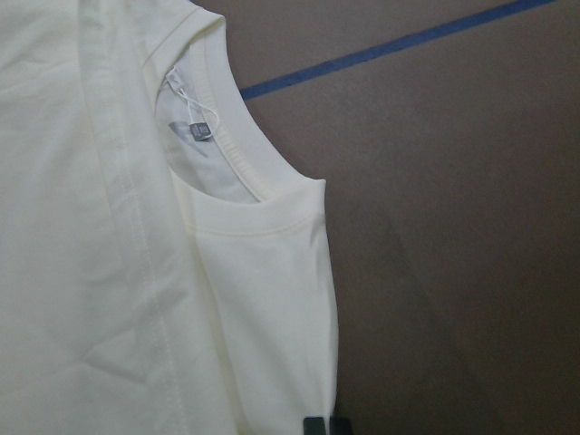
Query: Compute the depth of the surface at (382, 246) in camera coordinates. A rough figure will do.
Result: 23 centimeters
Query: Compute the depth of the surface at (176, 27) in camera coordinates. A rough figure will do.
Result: 32 centimeters
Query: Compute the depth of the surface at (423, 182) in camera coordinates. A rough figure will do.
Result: 25 centimeters
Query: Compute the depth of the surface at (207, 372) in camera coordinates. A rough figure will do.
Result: 20 centimeters
